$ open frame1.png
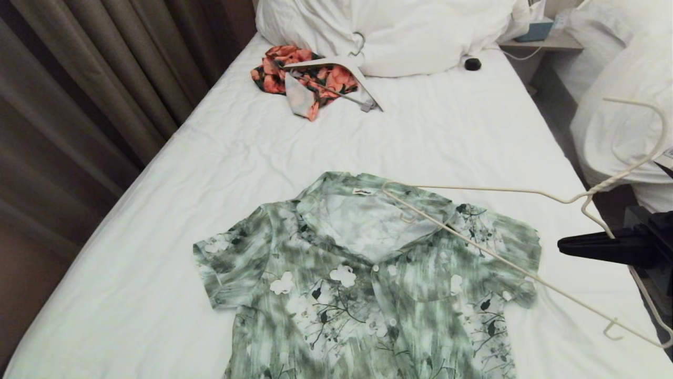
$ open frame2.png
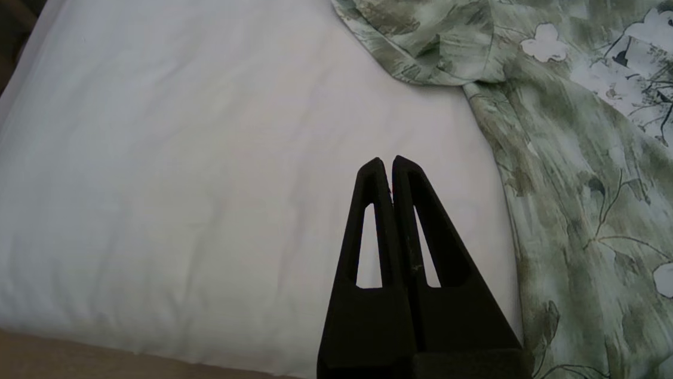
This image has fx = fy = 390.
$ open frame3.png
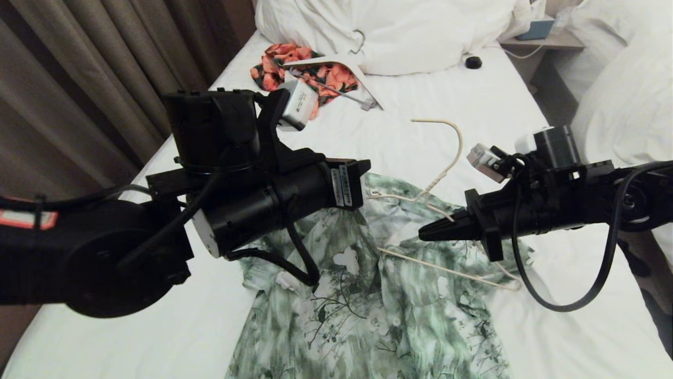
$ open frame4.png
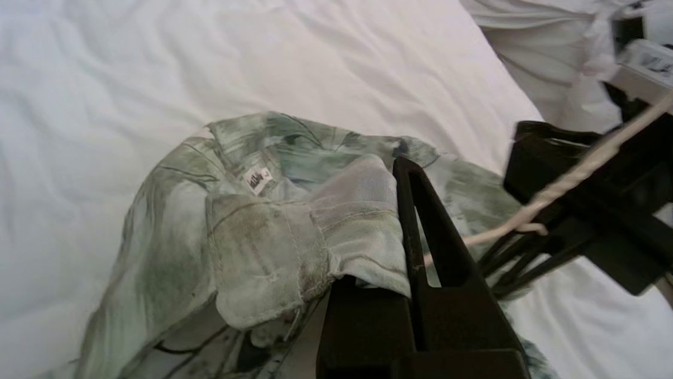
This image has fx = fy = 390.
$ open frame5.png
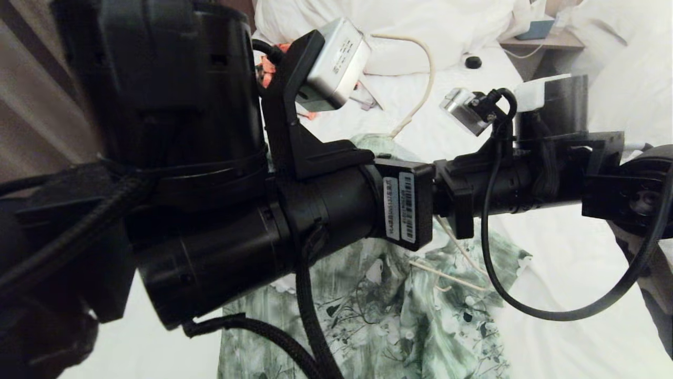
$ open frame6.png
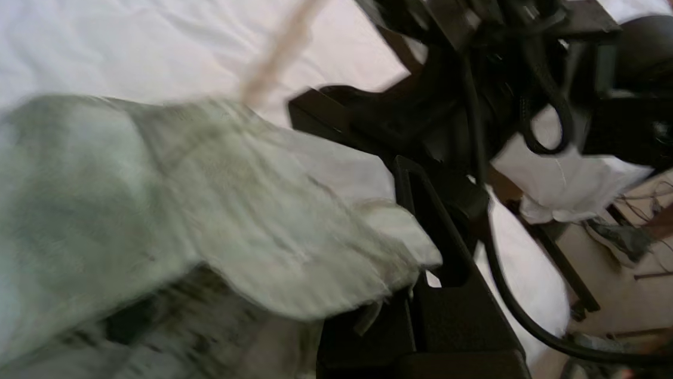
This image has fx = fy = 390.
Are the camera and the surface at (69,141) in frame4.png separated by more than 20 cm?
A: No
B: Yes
B
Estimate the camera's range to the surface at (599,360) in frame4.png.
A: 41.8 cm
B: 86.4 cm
A
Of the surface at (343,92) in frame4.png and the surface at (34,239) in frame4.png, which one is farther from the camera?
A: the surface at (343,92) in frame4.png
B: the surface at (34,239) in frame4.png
A
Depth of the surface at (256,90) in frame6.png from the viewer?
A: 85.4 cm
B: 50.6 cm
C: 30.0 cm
B
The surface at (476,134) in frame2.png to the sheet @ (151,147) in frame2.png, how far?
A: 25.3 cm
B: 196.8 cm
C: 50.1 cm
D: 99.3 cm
A
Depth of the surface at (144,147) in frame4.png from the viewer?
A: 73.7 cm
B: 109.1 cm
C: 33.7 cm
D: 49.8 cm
C
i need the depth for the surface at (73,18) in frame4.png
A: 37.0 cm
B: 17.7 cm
A
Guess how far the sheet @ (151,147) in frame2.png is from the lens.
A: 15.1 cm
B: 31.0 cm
B
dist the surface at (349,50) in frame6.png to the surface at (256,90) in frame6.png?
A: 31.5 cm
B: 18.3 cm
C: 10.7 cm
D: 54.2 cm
B
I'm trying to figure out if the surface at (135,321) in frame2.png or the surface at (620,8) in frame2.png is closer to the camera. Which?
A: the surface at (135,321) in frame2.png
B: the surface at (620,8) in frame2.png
A
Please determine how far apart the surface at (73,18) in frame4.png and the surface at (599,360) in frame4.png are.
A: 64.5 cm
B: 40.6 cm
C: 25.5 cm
A
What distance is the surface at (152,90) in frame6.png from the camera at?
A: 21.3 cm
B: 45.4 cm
B
